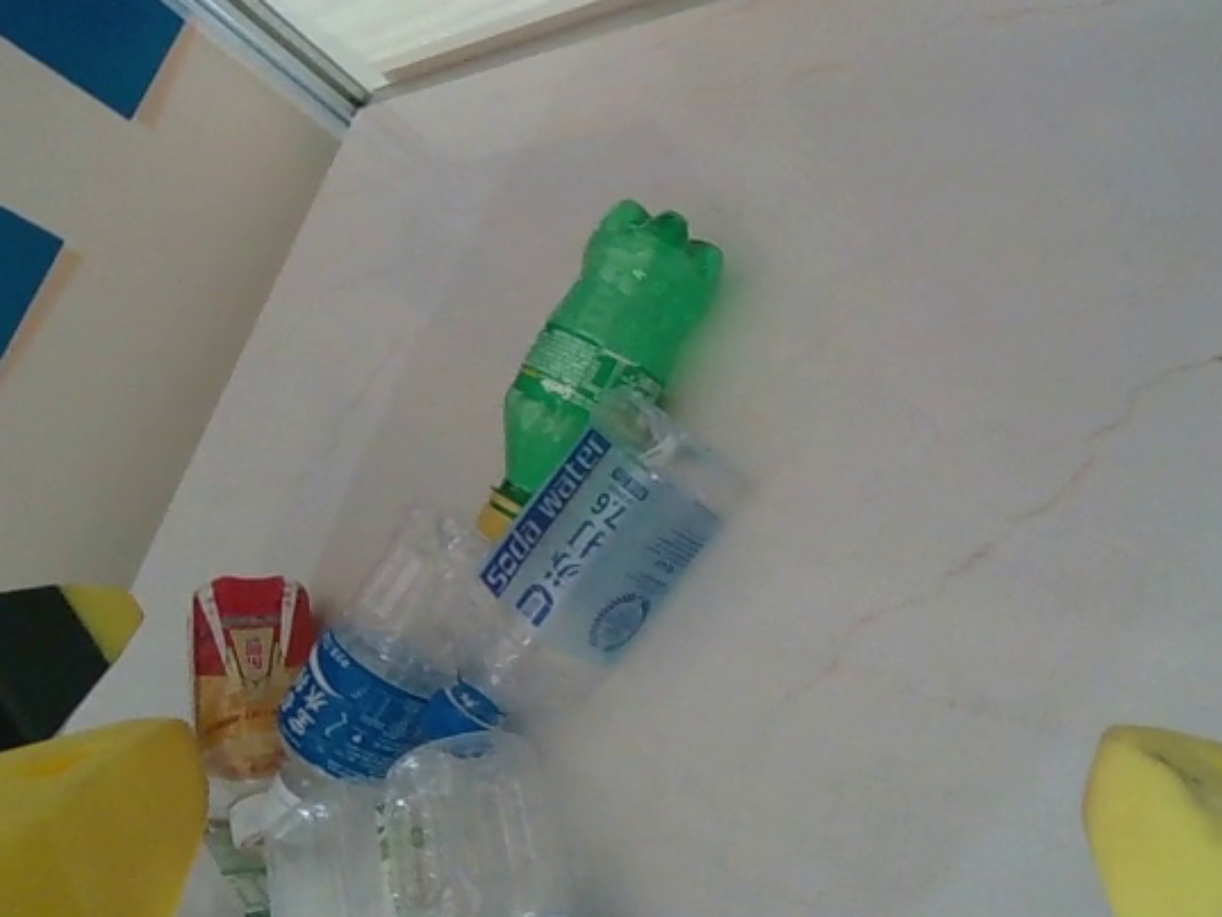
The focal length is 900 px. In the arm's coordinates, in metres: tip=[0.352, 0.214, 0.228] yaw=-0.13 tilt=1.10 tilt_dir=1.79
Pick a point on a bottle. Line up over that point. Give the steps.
Bottle: at (645, 290)
Spot straight below the gripper: (1077, 889)
Error right in the image: about -0.110 m
Error up in the image: about 0.231 m
Image right, in the arm's axes = (cos(yaw), sin(yaw)) = (cos(-0.13), sin(-0.13)) = (0.992, -0.130)
Image up, in the arm's axes = (-sin(yaw), cos(yaw)) = (0.130, 0.992)
Move = error right * image right + error up * image up = -0.110 * (0.992, -0.130) + 0.231 * (0.130, 0.992) = (-0.079, 0.243) m
Goal = tip + move = (0.352, 0.214) + (-0.079, 0.243) = (0.273, 0.457) m
Length of the move = sqrt((-0.079)^2 + 0.243^2) = 0.256 m
Lined up already (within 0.02 m)? 0.256 >= 0.02, so no
